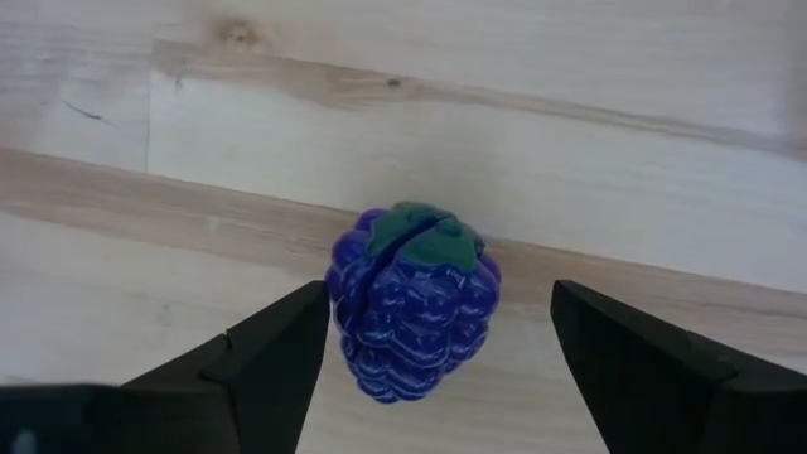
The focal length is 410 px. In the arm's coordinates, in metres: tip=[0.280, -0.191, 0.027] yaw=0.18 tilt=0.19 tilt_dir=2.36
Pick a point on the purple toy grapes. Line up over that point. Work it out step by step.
Purple toy grapes: pixel (414, 300)
Where the gripper would land: (444, 302)
Gap right in the picture ≈ -0.007 m
Gap up in the picture ≈ 0.001 m
Picture right, in the arm's axes = (cos(yaw), sin(yaw)) = (cos(0.18), sin(0.18)) = (0.984, 0.179)
Picture up, in the arm's axes = (-sin(yaw), cos(yaw)) = (-0.179, 0.984)
Move = gap right * picture right + gap up * picture up = -0.007 * (0.984, 0.179) + 0.001 * (-0.179, 0.984) = (-0.007, 0.000) m
Goal = tip + move = (0.280, -0.191) + (-0.007, 0.000) = (0.273, -0.191) m
Length of the move = sqrt((-0.007)^2 + 0.000^2) = 0.007 m
Lined up before the move (within 0.02 m)? 0.007 < 0.02, so yes
